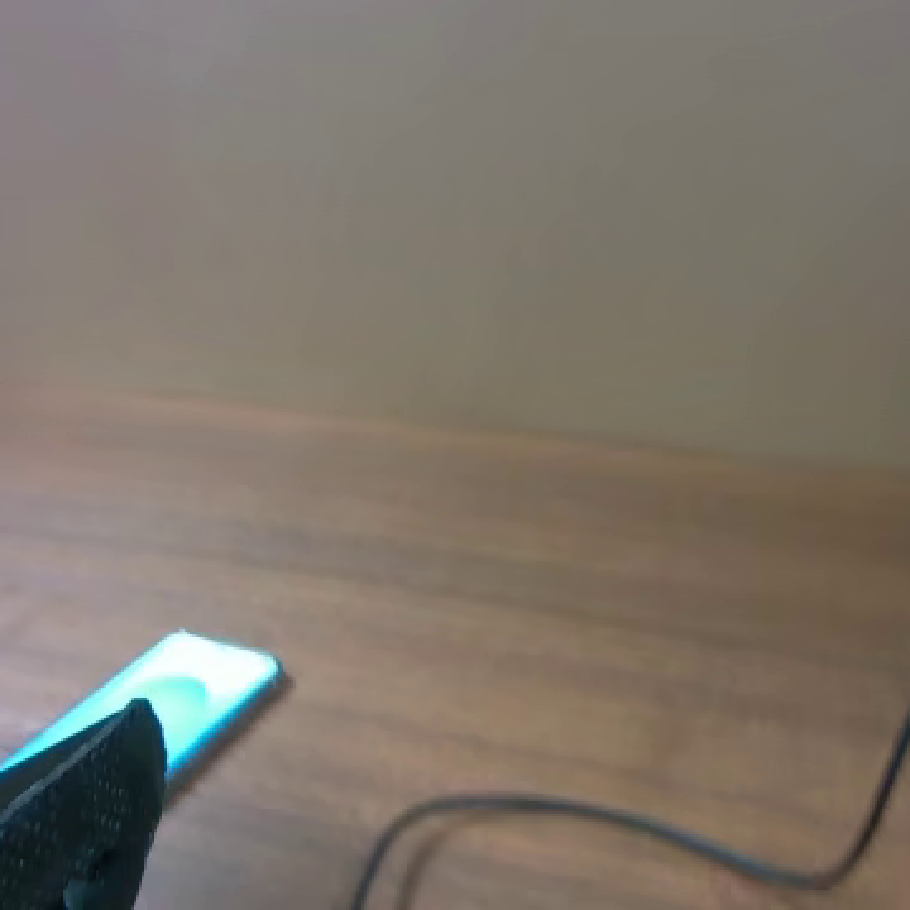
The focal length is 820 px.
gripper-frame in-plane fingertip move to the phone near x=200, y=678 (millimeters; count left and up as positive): 169, -182
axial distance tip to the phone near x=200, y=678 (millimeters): 229
